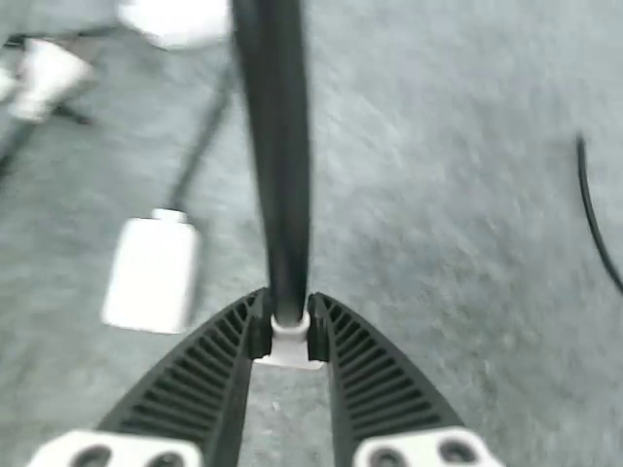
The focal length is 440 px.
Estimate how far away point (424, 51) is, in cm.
24.9
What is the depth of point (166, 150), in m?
0.234
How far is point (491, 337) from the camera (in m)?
0.219
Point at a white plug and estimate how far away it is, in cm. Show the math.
Position in the image: (150, 294)
Edge pixels: (143, 330), (163, 209)
Size in the image = sqrt((163 - 143)**2 + (330 - 209)**2) = 123 px
Physical size ~ 6.1 cm
Distance = focal length * physical size / size in the image = 440 * 6.1 / 123 = 21.8 cm
